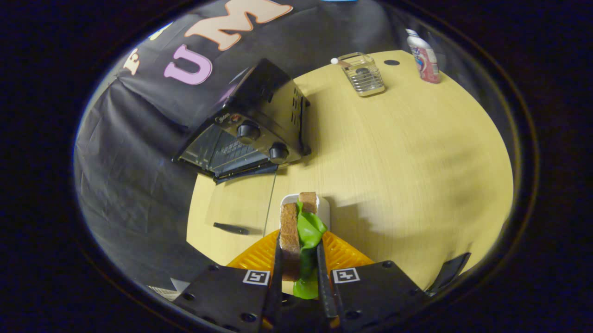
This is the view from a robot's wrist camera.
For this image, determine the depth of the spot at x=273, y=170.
around 0.331 m
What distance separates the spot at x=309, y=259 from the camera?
around 0.101 m
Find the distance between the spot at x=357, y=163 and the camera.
around 0.262 m
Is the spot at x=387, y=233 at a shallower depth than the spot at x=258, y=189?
yes
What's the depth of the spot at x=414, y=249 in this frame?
around 0.148 m
